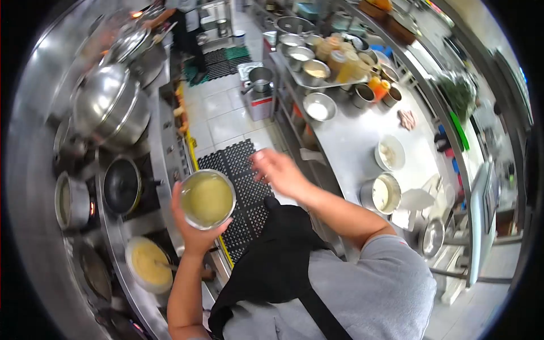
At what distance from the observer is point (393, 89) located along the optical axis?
80.1 cm

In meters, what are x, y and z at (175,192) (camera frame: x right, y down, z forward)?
(-0.190, 0.049, 0.301)

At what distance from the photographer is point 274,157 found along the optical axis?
381 millimetres

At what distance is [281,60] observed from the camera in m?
0.773

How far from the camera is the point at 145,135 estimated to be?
767mm

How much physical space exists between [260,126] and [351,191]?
3.756 feet

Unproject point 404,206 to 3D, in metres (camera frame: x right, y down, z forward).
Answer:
(0.711, 0.209, 0.719)

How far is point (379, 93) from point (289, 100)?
2.041 feet

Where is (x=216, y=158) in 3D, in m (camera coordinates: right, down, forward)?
(-0.534, -0.090, 1.604)

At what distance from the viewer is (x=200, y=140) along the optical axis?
1642 millimetres

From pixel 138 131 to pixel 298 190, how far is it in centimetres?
90.6

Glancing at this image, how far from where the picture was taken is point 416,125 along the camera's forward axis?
843mm

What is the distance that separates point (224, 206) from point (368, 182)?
677mm

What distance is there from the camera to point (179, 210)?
31.1 cm

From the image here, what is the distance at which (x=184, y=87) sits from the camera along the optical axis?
1681mm

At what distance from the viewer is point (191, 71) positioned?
1858 mm

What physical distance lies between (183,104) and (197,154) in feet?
1.919

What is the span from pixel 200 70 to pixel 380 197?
7.657 ft
